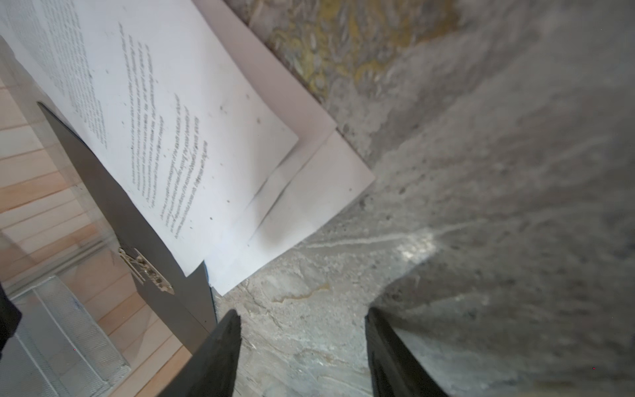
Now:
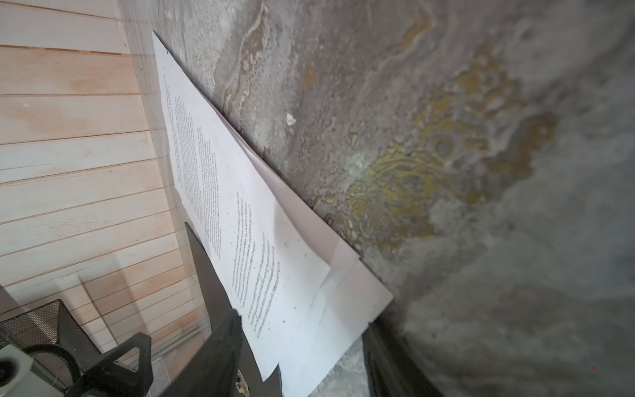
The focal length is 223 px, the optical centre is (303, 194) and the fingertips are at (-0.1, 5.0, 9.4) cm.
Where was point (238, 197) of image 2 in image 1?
[123, 34]
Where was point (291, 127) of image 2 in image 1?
out of view
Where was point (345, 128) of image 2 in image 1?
out of view
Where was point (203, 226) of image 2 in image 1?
[68, 99]
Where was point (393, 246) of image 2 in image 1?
[379, 68]
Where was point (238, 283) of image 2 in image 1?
[142, 179]
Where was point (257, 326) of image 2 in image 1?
[174, 226]
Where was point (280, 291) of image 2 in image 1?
[207, 183]
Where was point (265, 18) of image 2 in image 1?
out of view
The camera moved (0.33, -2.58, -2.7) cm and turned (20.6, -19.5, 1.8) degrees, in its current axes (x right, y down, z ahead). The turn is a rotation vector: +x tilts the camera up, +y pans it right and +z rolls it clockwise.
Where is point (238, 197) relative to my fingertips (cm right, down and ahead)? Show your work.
Match in image 1: (123, 34)
Lens distortion: small, but non-square pixels can throw off triangulation
Estimated depth ≈ 16.6 cm
Right of the camera = (x - centre x) × depth / focal length = (238 - 303) × 16.6 / 223 = -4.8 cm
Down from the camera = (y - centre y) × depth / focal length = (197 - 194) × 16.6 / 223 = 0.2 cm
From the fingertips = (right, down, depth) - fingertips = (-4.8, 0.2, 16.6) - (-0.1, 5.0, 9.4) = (-4.7, -4.8, 7.2) cm
Would the fingertips close on that exact spot? no
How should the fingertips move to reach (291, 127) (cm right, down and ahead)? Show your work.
Match in image 1: out of view, so can't triangulate
Estimated depth ≈ 10.0 cm
Right of the camera ≈ -0.5 cm
Down from the camera ≈ -2.8 cm
From the fingertips = (right, down, depth) - fingertips = (-0.5, -2.8, 10.0) - (-0.1, 5.0, 9.4) = (-0.4, -7.8, 0.6) cm
Would the fingertips close on that exact spot? no
